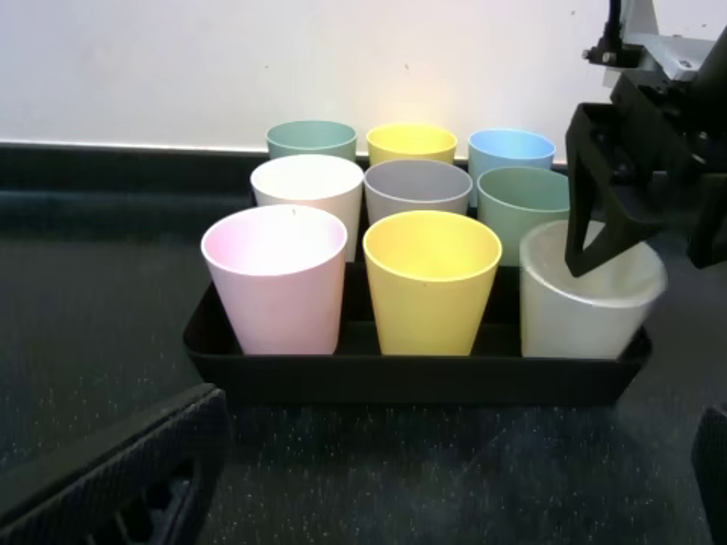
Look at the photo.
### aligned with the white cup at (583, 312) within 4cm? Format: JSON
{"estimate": false}

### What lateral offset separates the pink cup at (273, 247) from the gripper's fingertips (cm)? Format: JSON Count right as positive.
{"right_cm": -10.8}

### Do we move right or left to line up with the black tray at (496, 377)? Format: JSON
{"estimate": "right"}

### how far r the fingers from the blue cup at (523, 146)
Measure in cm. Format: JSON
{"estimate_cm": 37.1}

